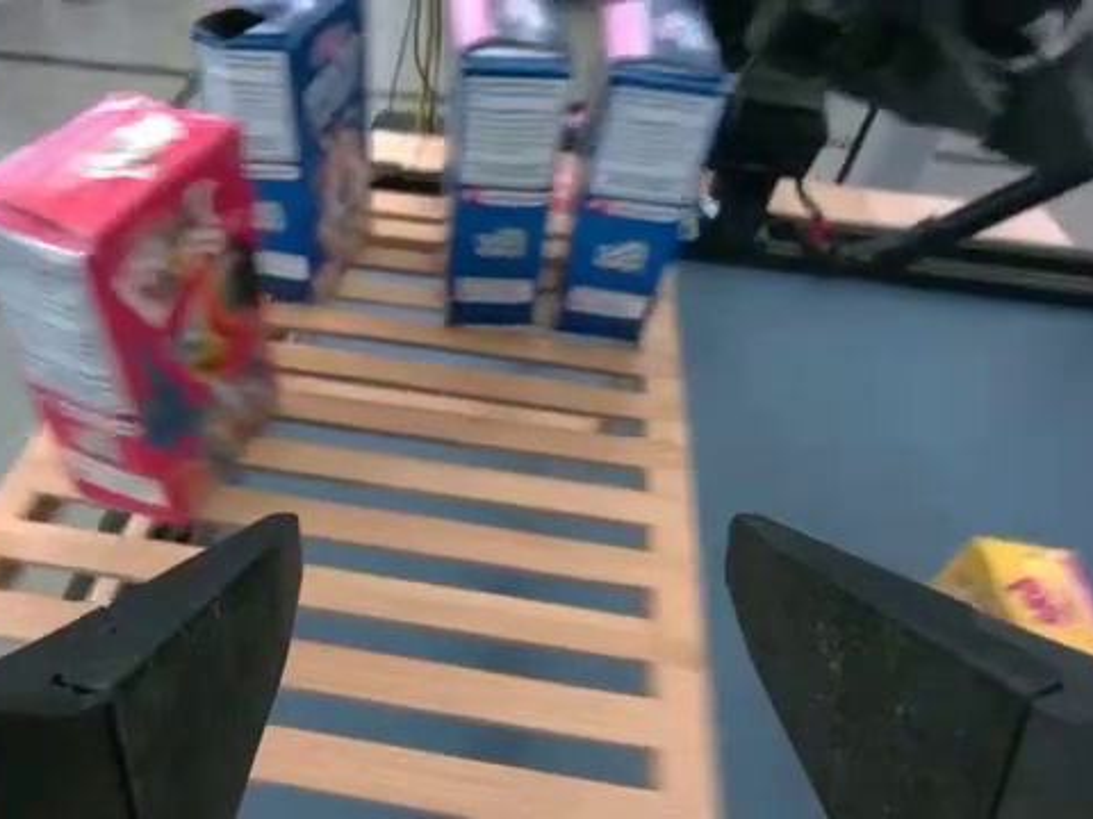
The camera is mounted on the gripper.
Prompt: I'd like to know the width of the red cereal box @ 108,217.
Response: 74 mm.

Prompt: Determine the length of the red cereal box @ 108,217.
Response: 122 mm.

Prompt: Next, the distance between the yellow box @ 1018,578 and the red cereal box @ 108,217.
Response: 376 mm.

Prompt: Camera distance of the red cereal box @ 108,217?
Response: 182 mm.

